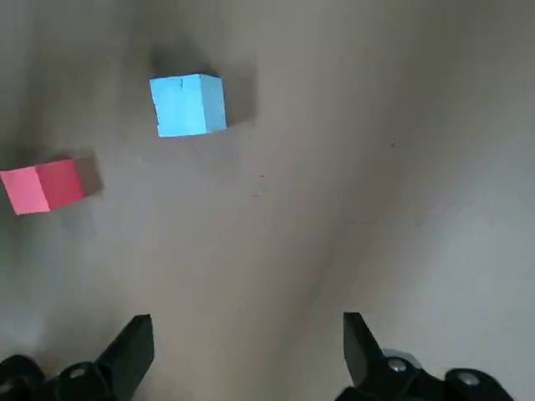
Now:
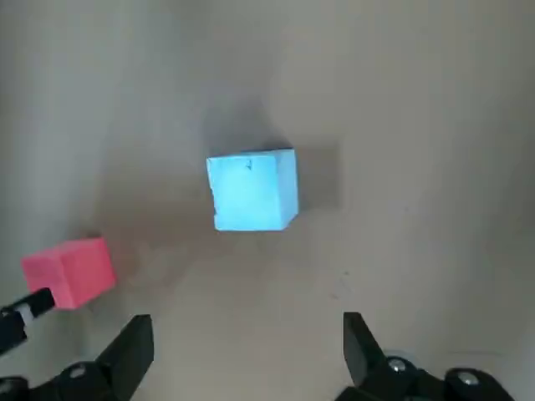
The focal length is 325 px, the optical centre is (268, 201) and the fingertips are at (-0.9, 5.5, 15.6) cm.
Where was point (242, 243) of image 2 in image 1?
[180, 148]
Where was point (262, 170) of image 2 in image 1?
[190, 86]
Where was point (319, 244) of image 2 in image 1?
[242, 152]
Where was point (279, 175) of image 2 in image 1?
[203, 91]
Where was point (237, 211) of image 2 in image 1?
[174, 121]
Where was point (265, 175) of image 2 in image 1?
[192, 91]
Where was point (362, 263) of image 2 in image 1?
[274, 165]
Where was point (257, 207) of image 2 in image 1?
[188, 117]
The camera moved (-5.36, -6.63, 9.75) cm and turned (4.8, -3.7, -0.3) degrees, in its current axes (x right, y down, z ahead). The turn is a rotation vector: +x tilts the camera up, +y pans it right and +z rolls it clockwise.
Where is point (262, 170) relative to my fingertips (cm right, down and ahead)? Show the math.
In image 1: (190, 86)
Lens distortion: small
Without the rotation = (190, 86) rotated by (-4.8, 3.7, 0.3) degrees = (214, 117)
Disparity in y = 117 - 170 = -53 px
Pixels from centre = 117 - 201 = -84 px
Depth = (focal length * move down - pixels from centre * move ahead) / disparity = (325 * (-6.63) - (-84) * 9.75) / (-53) = (-2154.75 - (-819)) / (-53) = -1335.75 / (-53) = 25.2 cm
Right of the camera = (x - centre x) * depth / focal length = (262 - 268) * 25.2 / 325 = -0.5 cm
Down from the camera = (y - centre y) * depth / focal length = (170 - 201) * 25.2 / 325 = -2.4 cm
From the fingertips = (right, down, depth) - fingertips = (-0.5, -2.4, 25.2) - (-0.9, 5.5, 15.6) = (0.4, -7.9, 9.6) cm
Would the fingertips close on that exact spot? no
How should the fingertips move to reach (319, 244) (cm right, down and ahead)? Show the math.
In image 1: (242, 152)
Lens distortion: small
Without the rotation = (242, 152) rotated by (-4.8, 3.7, 0.3) degrees = (263, 180)
Disparity in y = 180 - 244 = -64 px
Pixels from centre = 180 - 201 = -21 px
Depth = (focal length * move down - pixels from centre * move ahead) / disparity = (325 * (-6.63) - (-21) * 9.75) / (-64) = (-2154.75 - (-204.75)) / (-64) = -1950 / (-64) = 30.5 cm
Right of the camera = (x - centre x) * depth / focal length = (319 - 268) * 30.5 / 325 = 4.8 cm
Down from the camera = (y - centre y) * depth / focal length = (244 - 201) * 30.5 / 325 = 4.0 cm
From the fingertips = (right, down, depth) - fingertips = (4.8, 4.0, 30.5) - (-0.9, 5.5, 15.6) = (5.7, -1.5, 14.9) cm
Would the fingertips close on that exact spot? no
